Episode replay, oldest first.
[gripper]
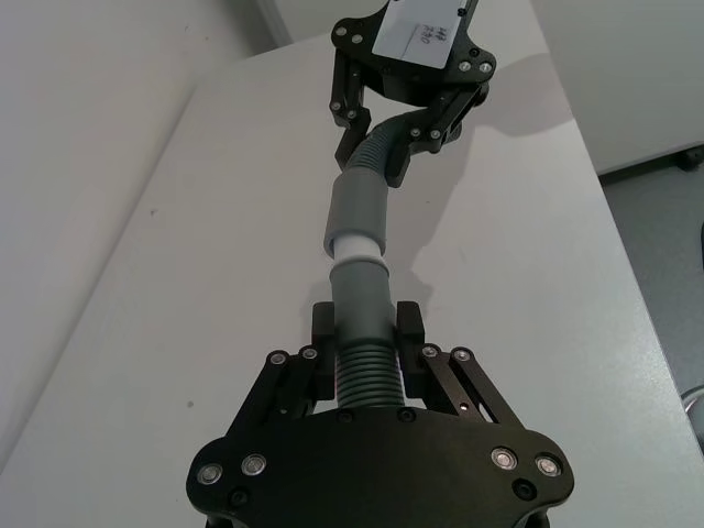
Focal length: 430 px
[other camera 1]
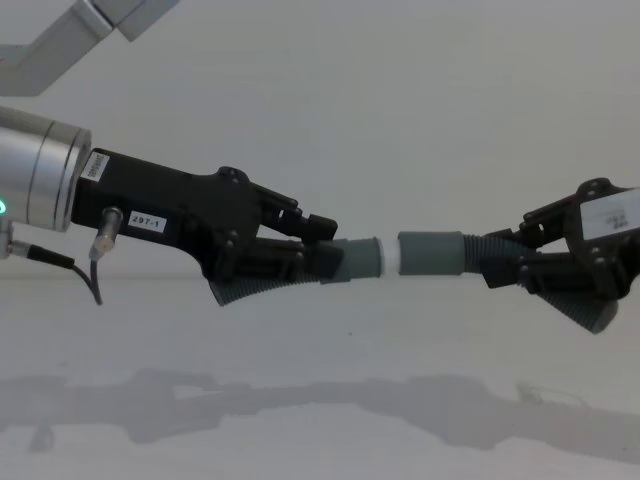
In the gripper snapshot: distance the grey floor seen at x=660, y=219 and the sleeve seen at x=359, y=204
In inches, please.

~52.8 inches.

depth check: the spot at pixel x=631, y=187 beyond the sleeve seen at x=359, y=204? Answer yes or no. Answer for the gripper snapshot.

Yes.

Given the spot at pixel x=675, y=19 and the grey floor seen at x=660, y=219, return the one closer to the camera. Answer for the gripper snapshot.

The spot at pixel x=675, y=19.

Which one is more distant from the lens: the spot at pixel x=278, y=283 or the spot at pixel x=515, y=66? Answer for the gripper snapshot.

The spot at pixel x=515, y=66.

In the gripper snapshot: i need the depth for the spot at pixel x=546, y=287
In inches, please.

~13.4 inches.

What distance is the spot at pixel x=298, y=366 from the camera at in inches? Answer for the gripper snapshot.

~5.8 inches.

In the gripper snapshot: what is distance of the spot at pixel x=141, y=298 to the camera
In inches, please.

~17.7 inches.

